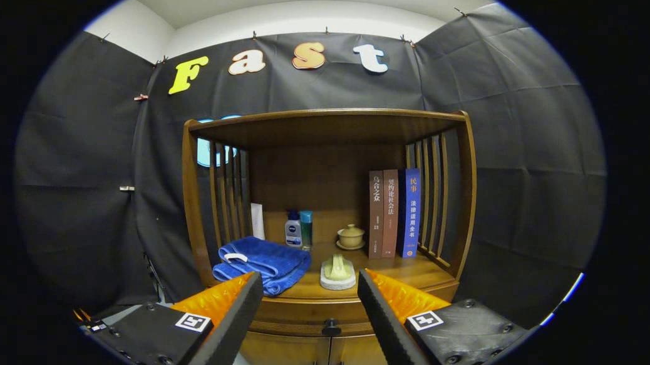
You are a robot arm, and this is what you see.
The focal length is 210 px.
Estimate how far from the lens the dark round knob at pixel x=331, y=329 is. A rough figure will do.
Judging by eye, the dark round knob at pixel x=331, y=329 is 29 cm from the camera.
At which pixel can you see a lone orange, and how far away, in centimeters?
There isn't a lone orange in this view.
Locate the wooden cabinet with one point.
x=327, y=217
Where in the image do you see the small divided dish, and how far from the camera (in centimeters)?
I can't spot any small divided dish.
